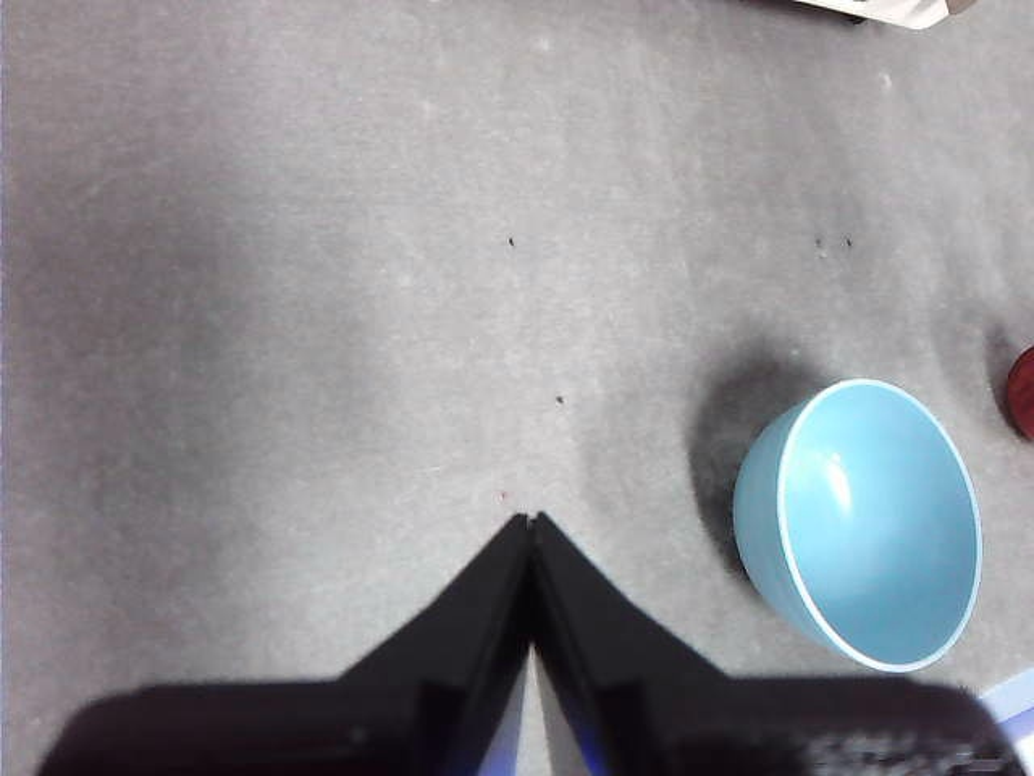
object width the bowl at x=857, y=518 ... 0.115 m
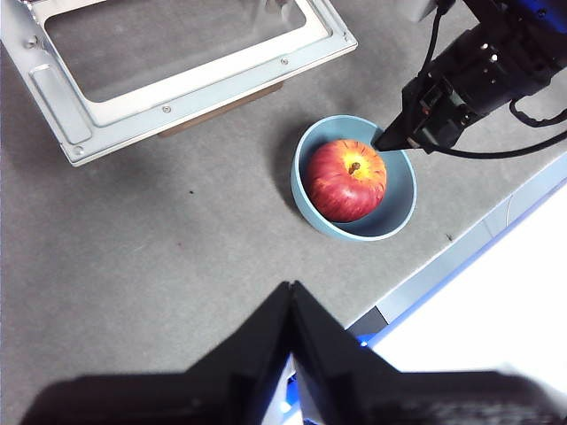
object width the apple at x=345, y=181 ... 0.072 m
